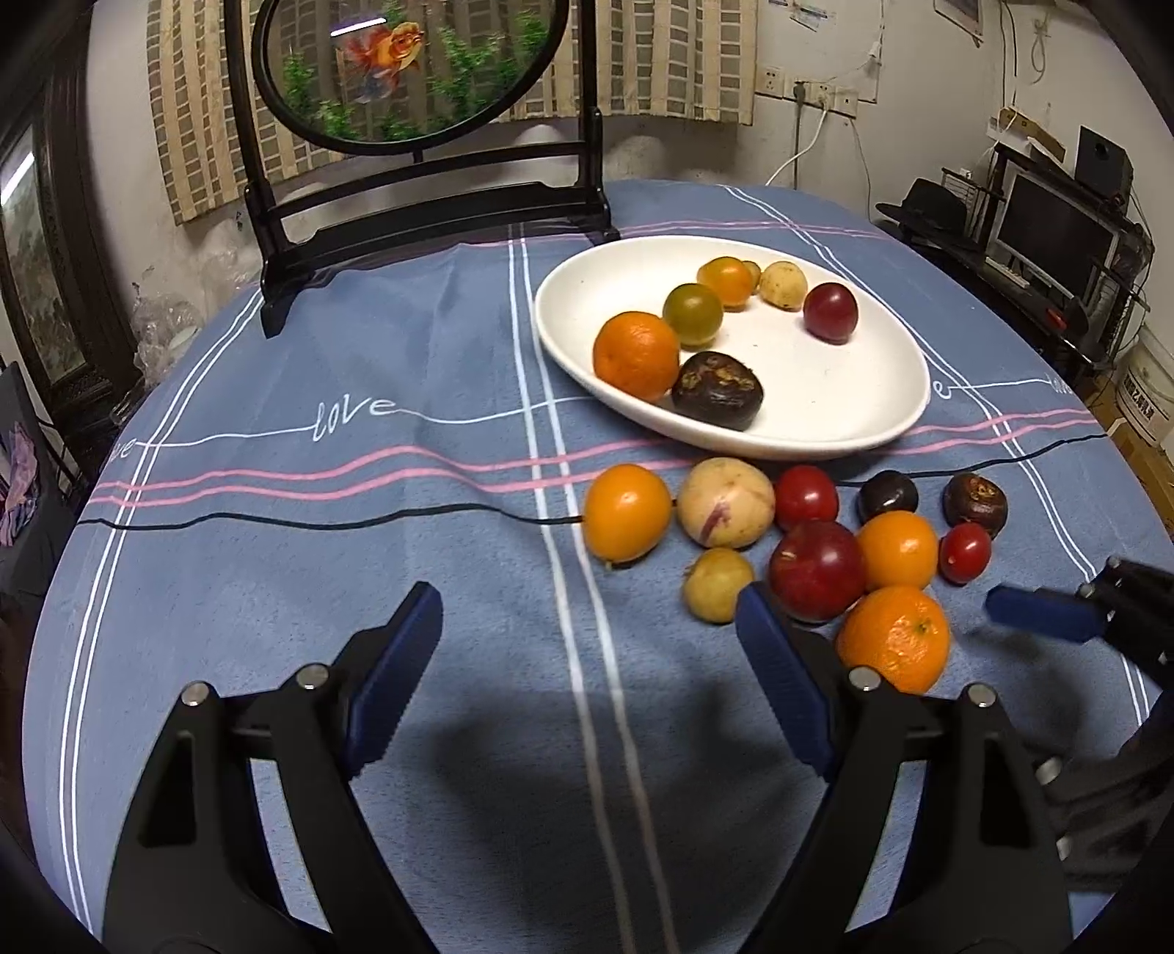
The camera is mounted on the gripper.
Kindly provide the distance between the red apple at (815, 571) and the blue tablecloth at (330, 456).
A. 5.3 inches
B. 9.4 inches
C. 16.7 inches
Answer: B
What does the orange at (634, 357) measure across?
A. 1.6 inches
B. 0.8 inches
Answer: A
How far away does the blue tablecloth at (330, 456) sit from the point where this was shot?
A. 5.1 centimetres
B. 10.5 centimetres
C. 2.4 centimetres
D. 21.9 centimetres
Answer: D
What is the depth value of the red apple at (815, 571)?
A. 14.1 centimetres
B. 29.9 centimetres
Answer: A
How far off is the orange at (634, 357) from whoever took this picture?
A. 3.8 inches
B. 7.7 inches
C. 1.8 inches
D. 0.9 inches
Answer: B
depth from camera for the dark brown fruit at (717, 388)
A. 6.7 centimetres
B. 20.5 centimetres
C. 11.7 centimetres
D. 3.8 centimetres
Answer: B
